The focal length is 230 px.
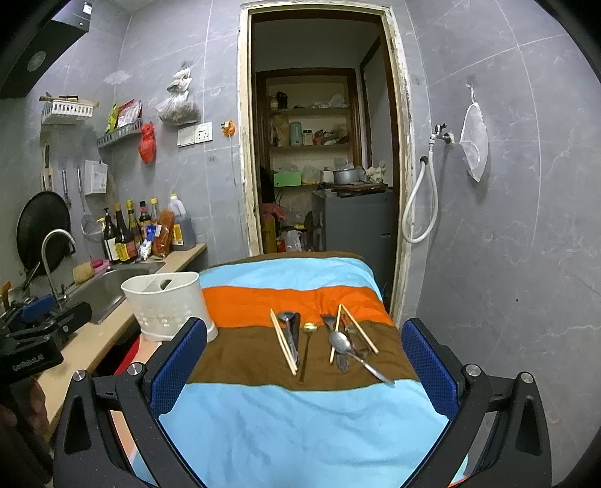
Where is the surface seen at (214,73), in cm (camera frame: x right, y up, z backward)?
(-38.8, 79.6, -74.1)

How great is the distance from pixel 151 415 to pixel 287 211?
224.8 centimetres

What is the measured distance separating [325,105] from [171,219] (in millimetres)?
1810

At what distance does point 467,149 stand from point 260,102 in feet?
6.360

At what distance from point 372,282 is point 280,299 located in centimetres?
26.7

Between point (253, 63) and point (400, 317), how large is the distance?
1541 mm

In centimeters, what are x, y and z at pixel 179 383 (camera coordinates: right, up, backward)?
(-5.0, -5.4, -7.4)

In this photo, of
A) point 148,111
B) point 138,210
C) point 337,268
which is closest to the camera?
point 337,268

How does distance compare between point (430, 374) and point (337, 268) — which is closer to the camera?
point (430, 374)

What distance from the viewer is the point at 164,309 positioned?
357 millimetres

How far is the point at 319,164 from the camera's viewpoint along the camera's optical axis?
2.184 m

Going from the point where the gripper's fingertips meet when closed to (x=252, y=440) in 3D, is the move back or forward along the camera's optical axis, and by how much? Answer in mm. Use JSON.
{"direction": "forward", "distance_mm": 79}

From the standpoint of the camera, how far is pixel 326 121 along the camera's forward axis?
6.642 ft

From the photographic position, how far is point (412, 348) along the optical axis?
0.093 metres

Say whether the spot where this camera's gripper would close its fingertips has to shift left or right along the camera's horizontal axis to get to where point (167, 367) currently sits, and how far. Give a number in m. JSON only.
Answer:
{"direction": "left", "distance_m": 0.052}

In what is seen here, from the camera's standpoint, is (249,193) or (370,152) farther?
(370,152)

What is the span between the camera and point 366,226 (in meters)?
1.386

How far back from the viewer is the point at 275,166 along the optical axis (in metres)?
2.173

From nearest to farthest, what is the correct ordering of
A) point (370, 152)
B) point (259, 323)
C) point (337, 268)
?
point (259, 323) → point (337, 268) → point (370, 152)

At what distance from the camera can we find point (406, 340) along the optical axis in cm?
9.9

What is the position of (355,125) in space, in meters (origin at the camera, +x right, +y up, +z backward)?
(0.499, 1.193, -1.897)

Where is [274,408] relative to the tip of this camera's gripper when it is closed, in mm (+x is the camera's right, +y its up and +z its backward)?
(-38, -170, -126)

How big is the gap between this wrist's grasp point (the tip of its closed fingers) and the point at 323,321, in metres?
0.331

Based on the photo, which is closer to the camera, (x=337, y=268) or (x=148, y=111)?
(x=337, y=268)

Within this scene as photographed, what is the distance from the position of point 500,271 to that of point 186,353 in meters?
0.799

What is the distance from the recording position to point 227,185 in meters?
0.930

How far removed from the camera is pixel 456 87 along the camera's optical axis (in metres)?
0.555
